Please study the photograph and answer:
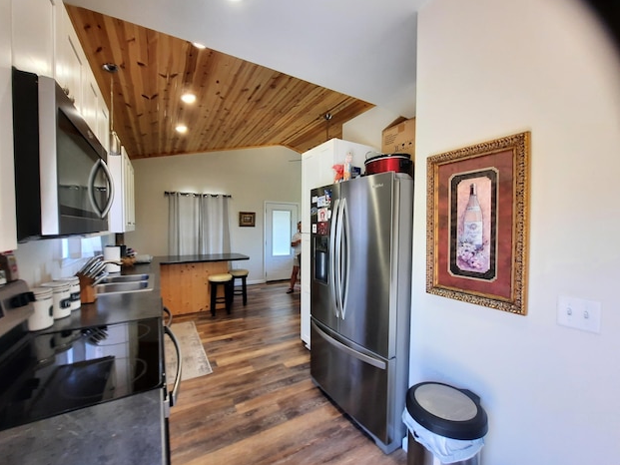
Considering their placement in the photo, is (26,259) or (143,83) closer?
(26,259)

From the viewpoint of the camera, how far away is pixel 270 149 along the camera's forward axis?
6.62 meters

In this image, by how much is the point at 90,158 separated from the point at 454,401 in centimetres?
194

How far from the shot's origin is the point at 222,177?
19.8 ft

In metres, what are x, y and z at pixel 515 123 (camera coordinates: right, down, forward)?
(0.88, -0.47, 1.13)

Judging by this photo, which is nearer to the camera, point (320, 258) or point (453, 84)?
point (453, 84)

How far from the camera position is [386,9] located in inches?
59.3

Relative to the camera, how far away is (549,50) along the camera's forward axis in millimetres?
1032

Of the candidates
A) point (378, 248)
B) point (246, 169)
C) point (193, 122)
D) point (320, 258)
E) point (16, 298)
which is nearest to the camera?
point (16, 298)

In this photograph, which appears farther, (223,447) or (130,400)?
(223,447)

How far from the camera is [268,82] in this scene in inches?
109

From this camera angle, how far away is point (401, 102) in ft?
8.24

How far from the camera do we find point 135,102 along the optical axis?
2.80 meters

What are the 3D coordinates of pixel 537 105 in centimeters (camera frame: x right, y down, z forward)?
(92, -52, 107)

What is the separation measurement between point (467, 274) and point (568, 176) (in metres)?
0.55

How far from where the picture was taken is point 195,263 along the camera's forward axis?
4.30m

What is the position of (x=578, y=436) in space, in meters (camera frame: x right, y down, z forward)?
(1.00, 0.76, 0.99)

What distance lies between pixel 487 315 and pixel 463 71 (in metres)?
1.21

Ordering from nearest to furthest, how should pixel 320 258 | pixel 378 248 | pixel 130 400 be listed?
pixel 130 400
pixel 378 248
pixel 320 258

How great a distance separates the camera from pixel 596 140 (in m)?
0.93

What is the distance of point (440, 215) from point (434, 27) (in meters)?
1.03

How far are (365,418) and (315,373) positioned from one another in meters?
0.61

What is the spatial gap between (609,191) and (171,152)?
6.09 meters
